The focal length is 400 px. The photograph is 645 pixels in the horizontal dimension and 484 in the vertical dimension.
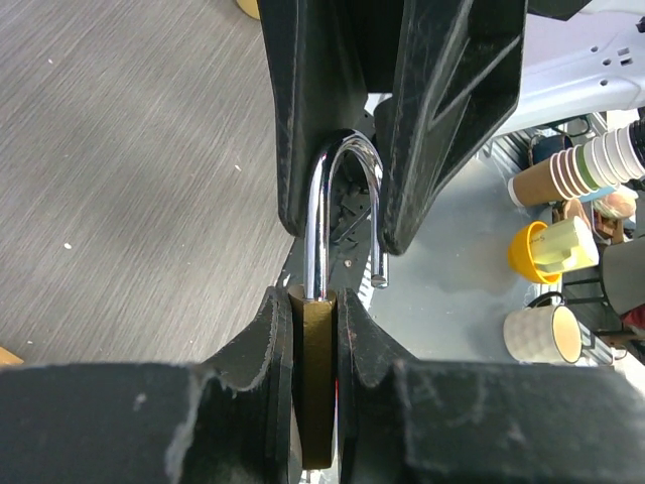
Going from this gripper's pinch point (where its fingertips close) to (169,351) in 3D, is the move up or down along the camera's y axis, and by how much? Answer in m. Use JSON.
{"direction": "down", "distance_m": 0.080}

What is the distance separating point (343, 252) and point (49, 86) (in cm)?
34.3

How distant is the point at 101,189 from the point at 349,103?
298 millimetres

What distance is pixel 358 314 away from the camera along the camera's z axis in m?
0.108

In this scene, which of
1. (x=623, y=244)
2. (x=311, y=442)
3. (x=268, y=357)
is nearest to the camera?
(x=268, y=357)

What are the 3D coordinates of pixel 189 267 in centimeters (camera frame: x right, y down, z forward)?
(-13.1, 2.3, 38.8)

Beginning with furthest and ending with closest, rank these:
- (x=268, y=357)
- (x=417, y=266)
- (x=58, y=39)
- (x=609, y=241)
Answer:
1. (x=609, y=241)
2. (x=417, y=266)
3. (x=58, y=39)
4. (x=268, y=357)

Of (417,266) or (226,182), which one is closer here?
(226,182)

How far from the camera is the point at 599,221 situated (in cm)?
274.3

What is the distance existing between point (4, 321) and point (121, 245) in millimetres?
101

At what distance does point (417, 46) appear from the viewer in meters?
0.101

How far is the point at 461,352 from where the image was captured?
585 millimetres

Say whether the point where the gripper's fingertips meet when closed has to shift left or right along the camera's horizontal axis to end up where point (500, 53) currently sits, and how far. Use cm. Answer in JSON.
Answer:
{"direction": "right", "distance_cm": 6.1}

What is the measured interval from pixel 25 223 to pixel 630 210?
3.418 meters

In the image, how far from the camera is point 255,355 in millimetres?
80

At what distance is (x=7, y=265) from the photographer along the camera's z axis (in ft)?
1.003

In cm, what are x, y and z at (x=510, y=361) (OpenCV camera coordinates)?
(30.7, 19.3, 64.6)

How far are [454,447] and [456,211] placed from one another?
0.667 metres

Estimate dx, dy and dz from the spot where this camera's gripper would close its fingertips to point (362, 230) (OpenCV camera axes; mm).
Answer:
(54, -36, 373)

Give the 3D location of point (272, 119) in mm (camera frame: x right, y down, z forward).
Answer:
(-63, -154, 487)

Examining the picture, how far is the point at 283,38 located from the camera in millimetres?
114

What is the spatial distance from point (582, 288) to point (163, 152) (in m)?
2.363

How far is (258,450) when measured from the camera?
51 mm

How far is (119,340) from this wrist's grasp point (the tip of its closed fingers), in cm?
26.4

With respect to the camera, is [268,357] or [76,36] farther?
[76,36]

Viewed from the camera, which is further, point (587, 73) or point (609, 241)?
point (609, 241)

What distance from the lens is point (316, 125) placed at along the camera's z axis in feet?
0.411
